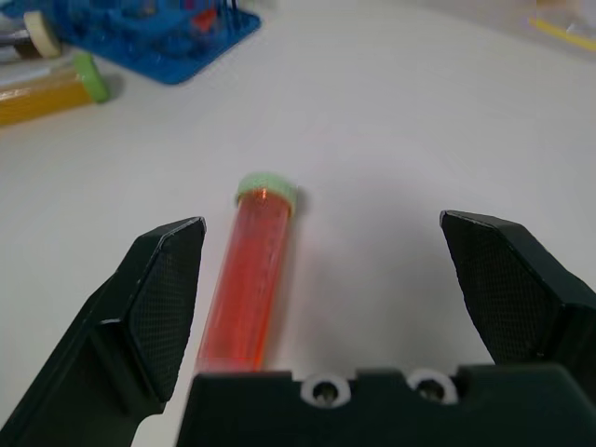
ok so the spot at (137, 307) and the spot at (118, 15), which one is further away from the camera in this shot spot at (118, 15)
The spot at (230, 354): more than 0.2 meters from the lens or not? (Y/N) N
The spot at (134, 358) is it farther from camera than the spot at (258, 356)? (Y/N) N
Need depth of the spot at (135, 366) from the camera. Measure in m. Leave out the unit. 0.063
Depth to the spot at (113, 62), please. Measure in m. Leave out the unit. 0.311
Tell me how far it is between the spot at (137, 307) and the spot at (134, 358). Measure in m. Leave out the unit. 0.009
